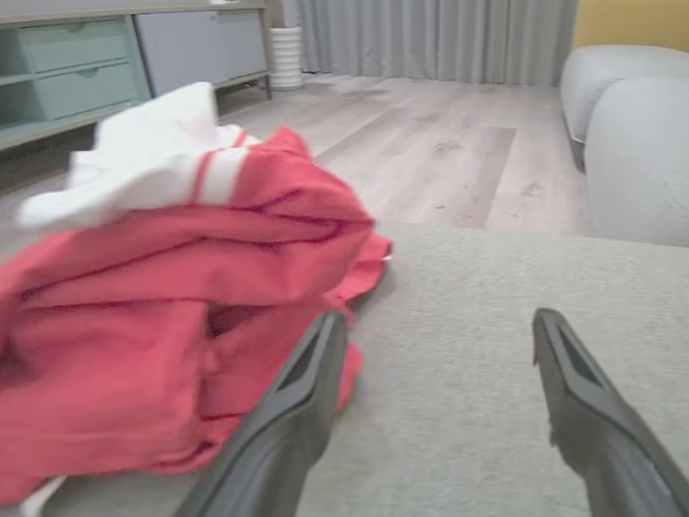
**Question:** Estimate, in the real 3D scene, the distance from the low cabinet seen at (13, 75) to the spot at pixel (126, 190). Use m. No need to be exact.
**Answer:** 1.88 m.

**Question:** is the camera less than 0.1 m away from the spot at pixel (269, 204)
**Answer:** No.

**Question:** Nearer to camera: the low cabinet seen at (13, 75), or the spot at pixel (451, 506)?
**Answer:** The spot at pixel (451, 506).

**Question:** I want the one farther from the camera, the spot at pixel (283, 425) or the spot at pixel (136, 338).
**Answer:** The spot at pixel (136, 338).

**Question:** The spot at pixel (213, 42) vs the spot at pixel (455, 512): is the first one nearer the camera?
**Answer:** No.

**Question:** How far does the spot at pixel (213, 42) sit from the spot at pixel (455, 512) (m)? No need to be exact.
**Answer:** 2.59 m.

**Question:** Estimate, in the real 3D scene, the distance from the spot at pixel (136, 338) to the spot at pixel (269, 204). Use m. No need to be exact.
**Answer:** 0.07 m.

